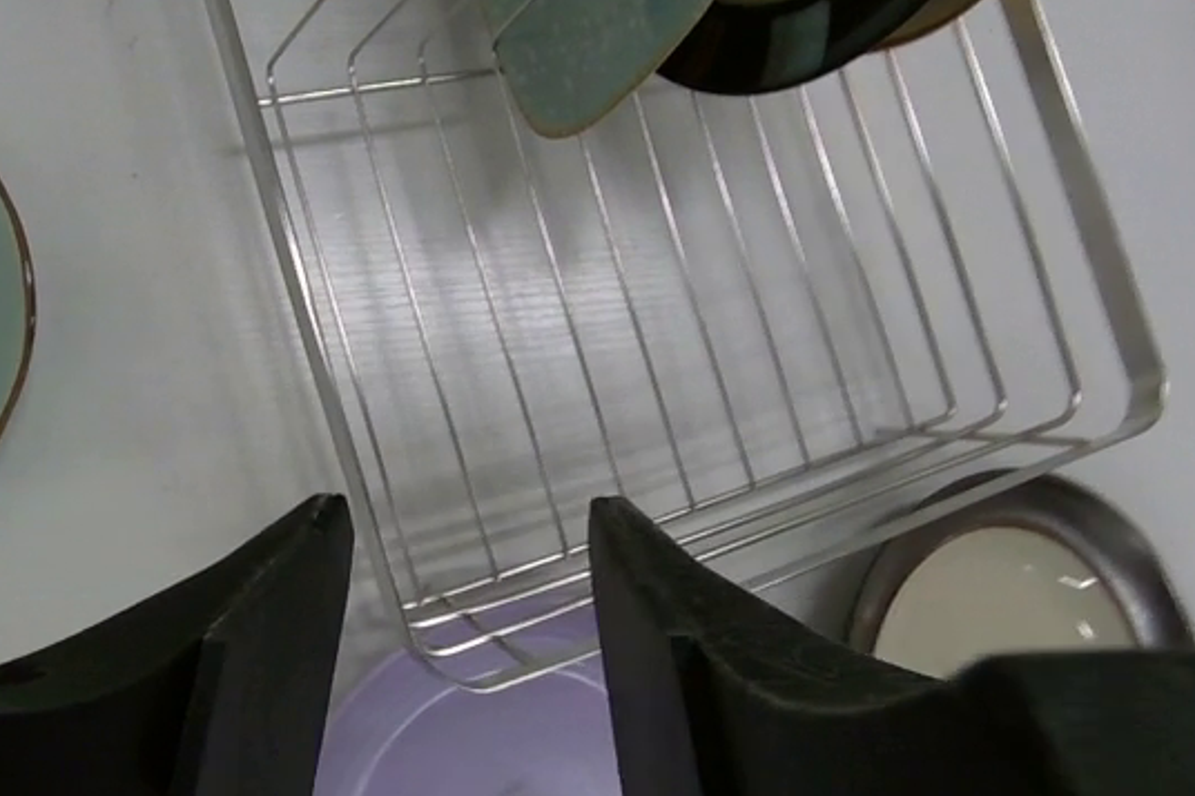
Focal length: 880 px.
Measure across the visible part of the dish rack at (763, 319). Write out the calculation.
True size ≈ 31.3 cm
Edges: (290, 293), (1052, 49)
Apparent size = √((1052 − 290)² + (293 − 49)²) = 800 px
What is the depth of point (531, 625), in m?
0.327
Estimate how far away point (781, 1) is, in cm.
31.0
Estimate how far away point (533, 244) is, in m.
0.369
